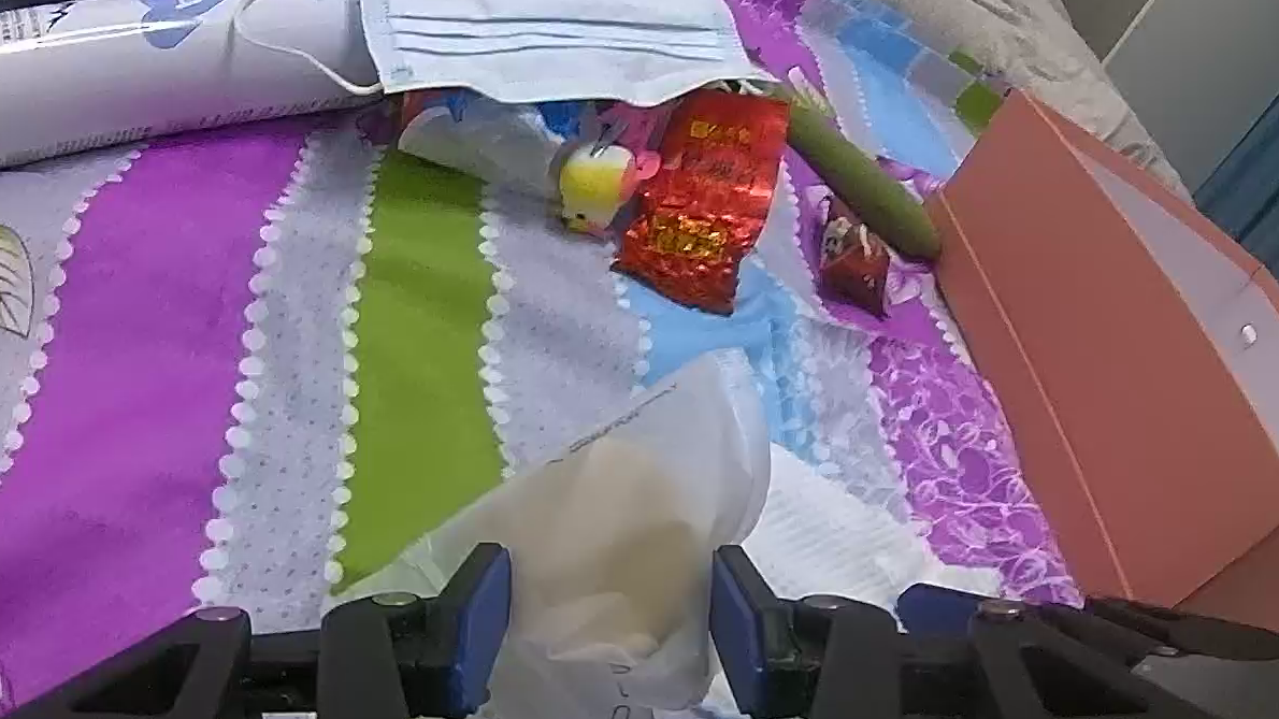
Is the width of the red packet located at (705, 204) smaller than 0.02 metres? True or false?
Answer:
false
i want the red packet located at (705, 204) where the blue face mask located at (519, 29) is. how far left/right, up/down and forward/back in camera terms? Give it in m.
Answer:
left: 0.080 metres, up: 0.075 metres, back: 0.016 metres
